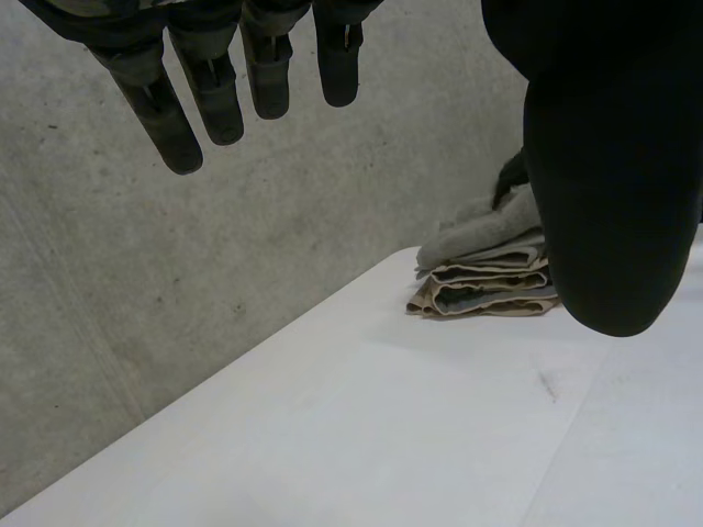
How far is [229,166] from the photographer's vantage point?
0.74 metres

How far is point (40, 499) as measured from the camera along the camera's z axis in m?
0.54

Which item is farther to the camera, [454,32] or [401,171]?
[454,32]

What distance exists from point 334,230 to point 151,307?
0.39m

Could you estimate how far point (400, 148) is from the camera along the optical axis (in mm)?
1055

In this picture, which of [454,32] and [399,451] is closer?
[399,451]

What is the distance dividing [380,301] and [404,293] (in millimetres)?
44

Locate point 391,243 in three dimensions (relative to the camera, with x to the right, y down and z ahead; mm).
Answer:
(93, -57, 1027)

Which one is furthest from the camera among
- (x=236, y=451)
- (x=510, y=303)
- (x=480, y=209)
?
(x=480, y=209)

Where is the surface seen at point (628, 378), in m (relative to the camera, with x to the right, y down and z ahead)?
(0.247, 0.100, 0.383)

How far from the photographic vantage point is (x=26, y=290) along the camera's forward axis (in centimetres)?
54.8

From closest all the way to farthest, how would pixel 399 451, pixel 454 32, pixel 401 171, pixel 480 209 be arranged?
pixel 399 451, pixel 480 209, pixel 401 171, pixel 454 32

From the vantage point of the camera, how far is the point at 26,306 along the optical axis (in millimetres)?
548

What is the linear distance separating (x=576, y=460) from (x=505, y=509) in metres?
0.07

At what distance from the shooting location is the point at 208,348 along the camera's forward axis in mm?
714

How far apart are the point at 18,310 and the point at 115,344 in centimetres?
12.6

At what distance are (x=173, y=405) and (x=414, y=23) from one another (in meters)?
1.05

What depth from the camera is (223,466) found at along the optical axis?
0.46 metres

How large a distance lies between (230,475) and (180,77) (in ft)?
1.95

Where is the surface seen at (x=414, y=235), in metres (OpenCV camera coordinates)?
(0.156, -0.080, 1.087)

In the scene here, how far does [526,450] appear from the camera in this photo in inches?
13.58

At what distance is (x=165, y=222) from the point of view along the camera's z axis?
670 millimetres

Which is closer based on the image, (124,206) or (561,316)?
(561,316)
